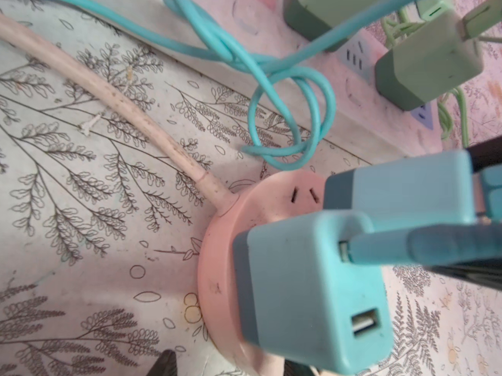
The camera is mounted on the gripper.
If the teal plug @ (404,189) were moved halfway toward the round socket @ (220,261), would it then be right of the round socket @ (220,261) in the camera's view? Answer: yes
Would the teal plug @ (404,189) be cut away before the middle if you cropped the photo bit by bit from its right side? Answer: yes
